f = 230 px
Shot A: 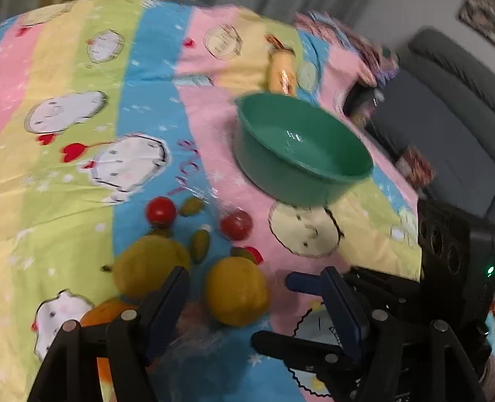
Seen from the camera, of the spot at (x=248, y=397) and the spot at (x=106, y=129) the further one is the spot at (x=106, y=129).
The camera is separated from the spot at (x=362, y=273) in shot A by 17.3 cm.
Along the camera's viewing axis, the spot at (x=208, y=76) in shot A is 48.7 cm out.
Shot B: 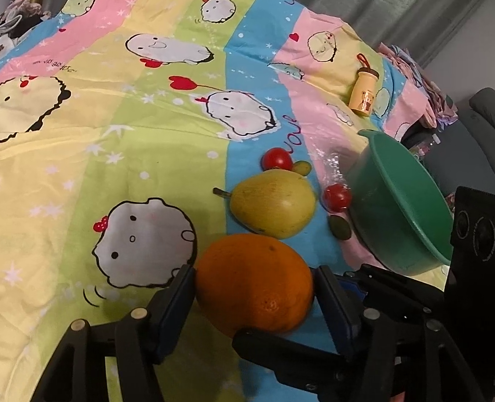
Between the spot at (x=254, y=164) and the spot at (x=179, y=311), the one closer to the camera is the spot at (x=179, y=311).
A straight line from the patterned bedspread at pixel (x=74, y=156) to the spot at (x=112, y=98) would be 9.1 cm long.
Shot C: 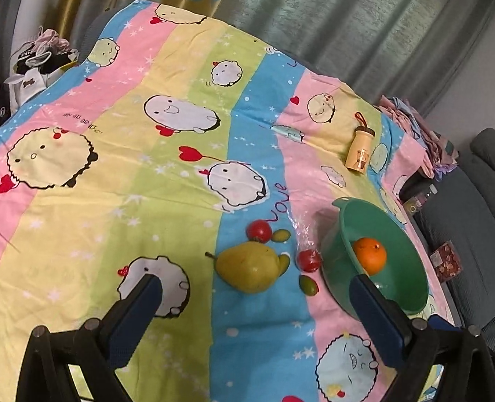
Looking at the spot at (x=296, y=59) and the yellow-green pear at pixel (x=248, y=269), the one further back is the spot at (x=296, y=59).
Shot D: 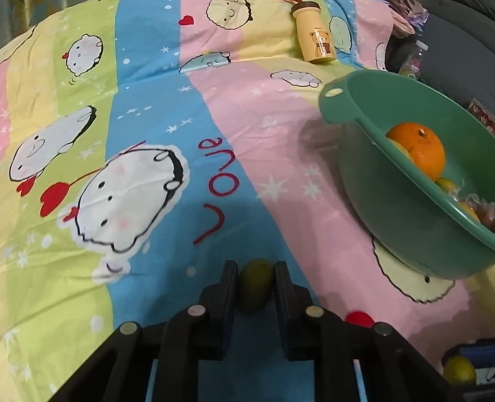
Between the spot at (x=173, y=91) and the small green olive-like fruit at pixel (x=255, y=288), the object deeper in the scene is the spot at (x=173, y=91).
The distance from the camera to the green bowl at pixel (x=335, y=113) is 11.5 cm.
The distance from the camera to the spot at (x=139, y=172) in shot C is 28.1 cm.
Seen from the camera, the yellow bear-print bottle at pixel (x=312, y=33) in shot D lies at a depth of 33.4 cm.
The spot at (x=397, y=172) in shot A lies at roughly 54.0 cm from the camera.
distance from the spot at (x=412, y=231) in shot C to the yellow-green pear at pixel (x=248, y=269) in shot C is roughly 70.7 cm
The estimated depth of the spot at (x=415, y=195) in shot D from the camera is 8.3 cm.
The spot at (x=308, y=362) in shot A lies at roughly 9.5 cm from the camera.
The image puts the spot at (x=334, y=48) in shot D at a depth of 35.3 cm.
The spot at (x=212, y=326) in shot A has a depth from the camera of 15.8 cm.
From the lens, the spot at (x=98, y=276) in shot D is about 11.7 cm away.
